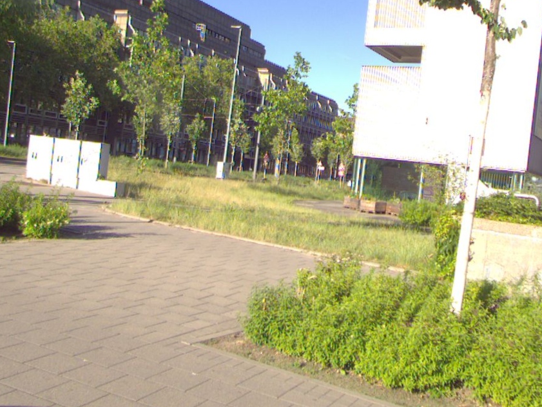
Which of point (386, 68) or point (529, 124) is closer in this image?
point (529, 124)

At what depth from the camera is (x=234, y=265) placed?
8363mm

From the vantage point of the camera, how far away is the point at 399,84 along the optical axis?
34.3 metres

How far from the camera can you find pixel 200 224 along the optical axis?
463 inches

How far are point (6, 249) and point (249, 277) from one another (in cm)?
295

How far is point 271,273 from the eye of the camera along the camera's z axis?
317 inches

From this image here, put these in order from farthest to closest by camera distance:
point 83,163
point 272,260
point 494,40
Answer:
point 83,163
point 272,260
point 494,40

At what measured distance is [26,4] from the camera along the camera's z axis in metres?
9.09

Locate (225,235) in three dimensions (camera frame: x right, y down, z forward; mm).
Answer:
(-791, 527, 11217)

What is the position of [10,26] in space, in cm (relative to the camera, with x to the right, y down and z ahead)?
(-366, -241, 903)

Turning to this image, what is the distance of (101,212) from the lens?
12981 mm

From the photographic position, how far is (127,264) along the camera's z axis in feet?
24.9

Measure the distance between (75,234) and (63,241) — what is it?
0.88m

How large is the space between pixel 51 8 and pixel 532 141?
27137 millimetres

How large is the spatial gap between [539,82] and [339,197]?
12779 millimetres

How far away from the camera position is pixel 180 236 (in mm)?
10482

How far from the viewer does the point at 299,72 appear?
3773 cm

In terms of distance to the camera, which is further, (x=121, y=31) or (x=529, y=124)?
(x=121, y=31)

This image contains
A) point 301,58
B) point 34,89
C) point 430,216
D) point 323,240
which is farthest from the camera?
point 34,89

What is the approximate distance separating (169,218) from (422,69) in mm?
24764

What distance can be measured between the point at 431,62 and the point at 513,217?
85.2ft

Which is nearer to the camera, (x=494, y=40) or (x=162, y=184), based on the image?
(x=494, y=40)

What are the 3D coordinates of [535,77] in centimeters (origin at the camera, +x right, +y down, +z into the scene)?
(1306, -598, 3070)
